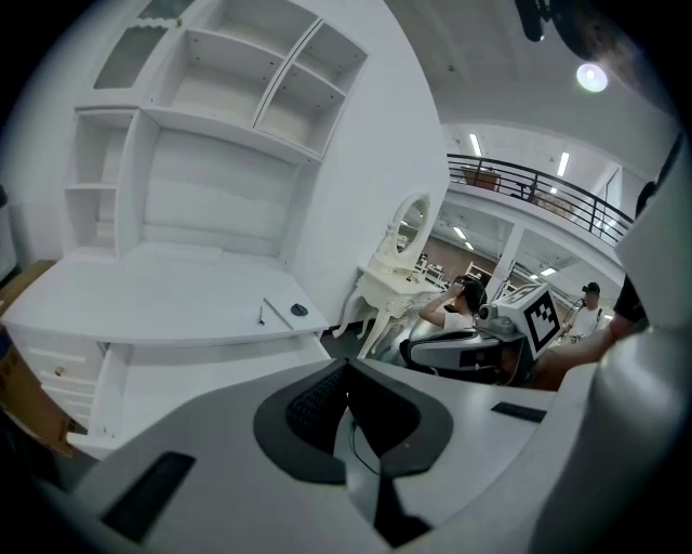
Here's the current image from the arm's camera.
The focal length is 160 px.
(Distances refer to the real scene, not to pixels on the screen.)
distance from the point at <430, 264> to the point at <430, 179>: 4.86 meters
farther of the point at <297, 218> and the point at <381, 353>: the point at <381, 353>
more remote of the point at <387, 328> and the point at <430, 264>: the point at <430, 264>
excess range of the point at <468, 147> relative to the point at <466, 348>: 2.61 meters
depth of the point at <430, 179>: 1.42 meters
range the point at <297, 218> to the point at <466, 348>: 0.75 meters
